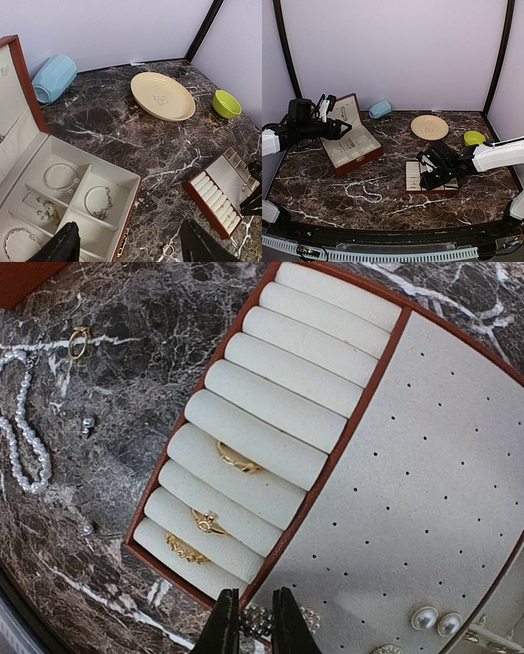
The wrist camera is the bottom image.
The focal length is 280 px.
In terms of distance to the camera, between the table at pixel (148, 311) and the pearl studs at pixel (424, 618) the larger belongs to the table.
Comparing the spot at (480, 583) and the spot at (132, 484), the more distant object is the spot at (132, 484).
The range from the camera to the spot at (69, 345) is 156 mm.
